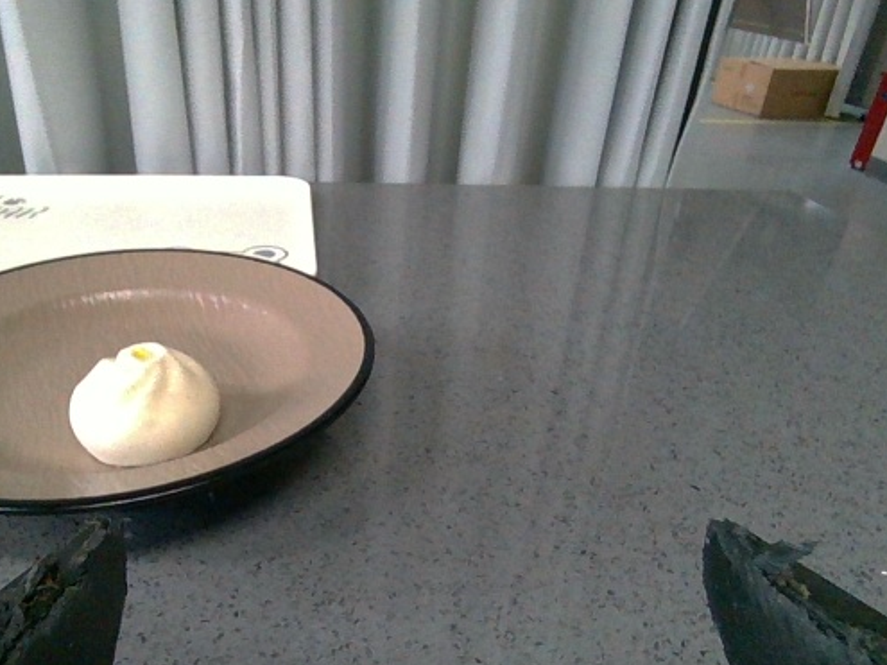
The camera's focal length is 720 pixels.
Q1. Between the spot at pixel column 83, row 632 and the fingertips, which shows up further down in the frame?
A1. The spot at pixel column 83, row 632.

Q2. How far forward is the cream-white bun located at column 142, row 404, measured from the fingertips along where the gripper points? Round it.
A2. 0.14 m.

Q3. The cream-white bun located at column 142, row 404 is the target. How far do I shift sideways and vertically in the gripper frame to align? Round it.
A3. 0.08 m to the left / 0.07 m down.

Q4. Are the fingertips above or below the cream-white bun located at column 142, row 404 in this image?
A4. Below.

